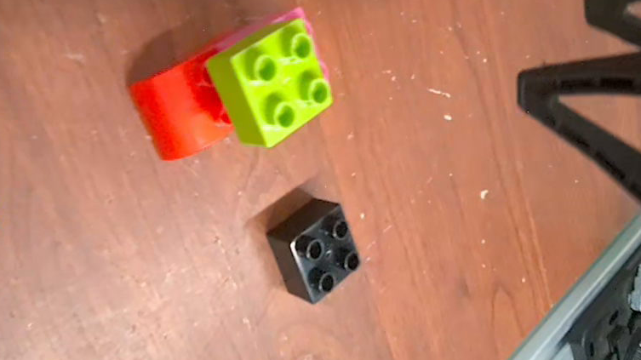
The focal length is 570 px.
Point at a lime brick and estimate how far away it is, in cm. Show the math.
Position in the image: (269, 80)
Endpoints: (226, 107), (320, 63)
Size in the image = sqrt((320 - 226)**2 + (107 - 63)**2) = 104 px
Real size ~ 3.6 cm
Depth = focal length * real size / size in the image = 570 * 3.6 / 104 = 19.7 cm
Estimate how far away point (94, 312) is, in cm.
21.7
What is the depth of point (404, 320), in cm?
31.6
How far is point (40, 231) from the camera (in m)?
0.20
